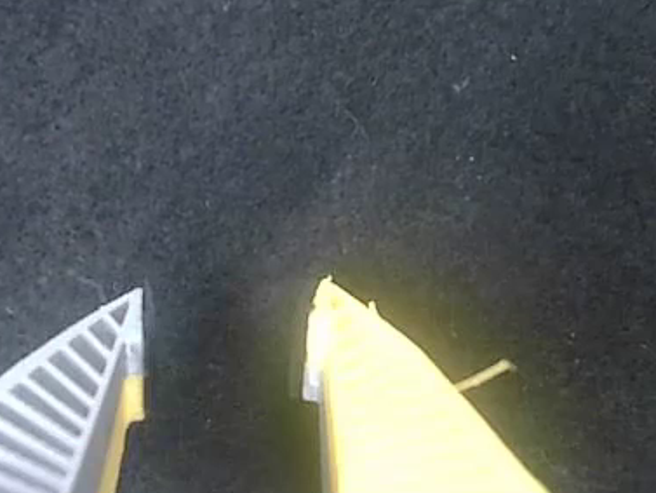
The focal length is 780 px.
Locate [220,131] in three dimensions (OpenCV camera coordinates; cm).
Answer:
(-2.1, -2.2, 15.0)

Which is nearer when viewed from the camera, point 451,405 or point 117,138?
point 451,405

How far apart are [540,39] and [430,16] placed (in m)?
0.02

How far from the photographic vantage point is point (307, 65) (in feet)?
0.50

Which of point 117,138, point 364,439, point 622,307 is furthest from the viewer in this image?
point 622,307

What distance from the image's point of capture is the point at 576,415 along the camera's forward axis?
16.8 centimetres

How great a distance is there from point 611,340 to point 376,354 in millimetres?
71

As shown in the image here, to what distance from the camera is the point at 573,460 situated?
169 mm

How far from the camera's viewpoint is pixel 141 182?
14.8 cm

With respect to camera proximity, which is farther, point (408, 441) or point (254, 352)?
point (254, 352)

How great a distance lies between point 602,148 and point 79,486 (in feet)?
0.40

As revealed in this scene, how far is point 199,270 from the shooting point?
0.15 m

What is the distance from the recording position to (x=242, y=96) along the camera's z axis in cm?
15.0

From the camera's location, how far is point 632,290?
0.554ft

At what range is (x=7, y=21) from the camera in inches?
5.54

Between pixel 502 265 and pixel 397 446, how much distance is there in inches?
2.89

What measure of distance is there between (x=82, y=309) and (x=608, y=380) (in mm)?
107

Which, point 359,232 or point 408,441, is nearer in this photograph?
point 408,441

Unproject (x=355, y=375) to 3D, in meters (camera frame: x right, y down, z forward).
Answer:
(0.004, 0.018, 0.113)

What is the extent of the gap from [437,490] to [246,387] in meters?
0.07

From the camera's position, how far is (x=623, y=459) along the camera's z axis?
0.561 feet

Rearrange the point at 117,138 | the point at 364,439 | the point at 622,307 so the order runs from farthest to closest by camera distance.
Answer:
the point at 622,307 → the point at 117,138 → the point at 364,439

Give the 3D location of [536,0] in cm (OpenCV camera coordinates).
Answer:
(4.2, -4.9, 16.0)
